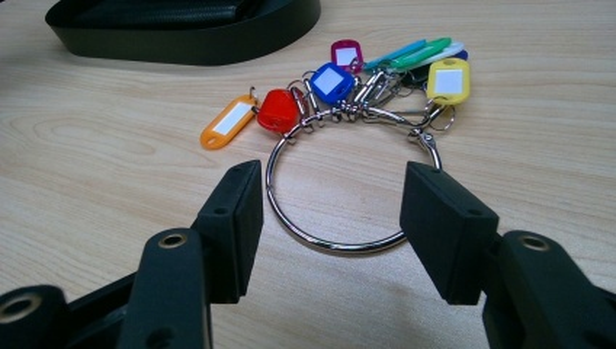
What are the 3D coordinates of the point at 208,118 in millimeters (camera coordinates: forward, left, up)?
(210, 66, 37)

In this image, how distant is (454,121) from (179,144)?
6.40 inches

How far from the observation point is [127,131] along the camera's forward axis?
0.22 metres

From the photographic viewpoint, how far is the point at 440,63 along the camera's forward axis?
188mm

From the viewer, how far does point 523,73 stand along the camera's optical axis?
0.19 meters

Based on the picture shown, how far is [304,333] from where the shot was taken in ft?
0.38

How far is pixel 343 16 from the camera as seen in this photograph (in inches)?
10.88

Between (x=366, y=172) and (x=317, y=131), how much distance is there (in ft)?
0.14

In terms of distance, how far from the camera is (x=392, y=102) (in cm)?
19.0

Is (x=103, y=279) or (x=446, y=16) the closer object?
(x=103, y=279)

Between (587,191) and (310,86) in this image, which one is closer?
(587,191)

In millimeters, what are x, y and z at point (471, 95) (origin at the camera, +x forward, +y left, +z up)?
(184, -96, 46)

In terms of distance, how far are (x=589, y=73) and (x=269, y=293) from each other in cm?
21.3

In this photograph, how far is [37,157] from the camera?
0.21 m

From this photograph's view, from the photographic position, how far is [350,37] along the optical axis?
25.1 centimetres

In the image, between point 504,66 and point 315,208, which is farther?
point 504,66

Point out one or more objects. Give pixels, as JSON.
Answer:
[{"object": "key ring", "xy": [349, 189]}]

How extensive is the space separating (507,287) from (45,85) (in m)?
0.37
